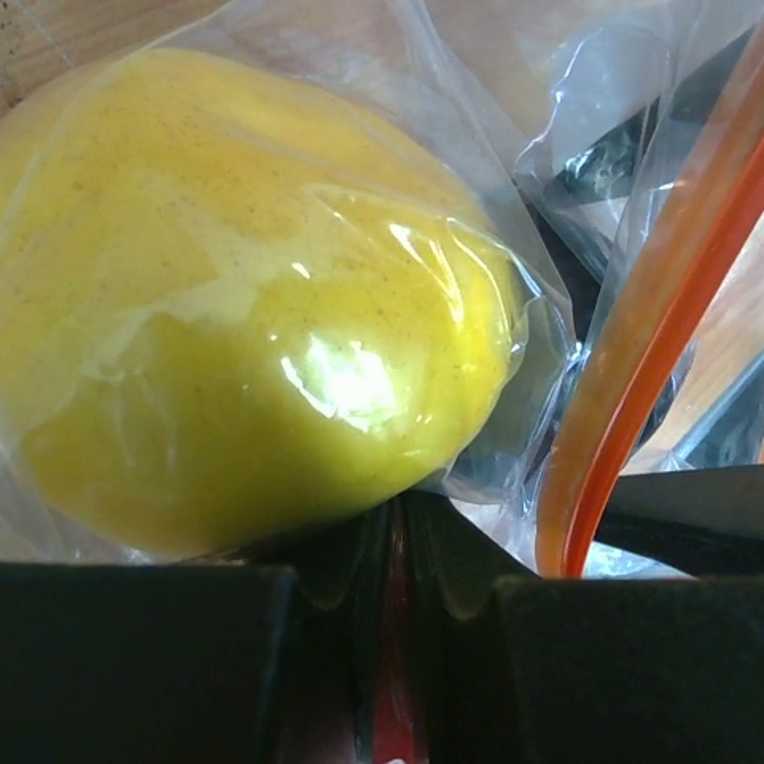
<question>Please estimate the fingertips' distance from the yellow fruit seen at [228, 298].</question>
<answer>0.082m</answer>
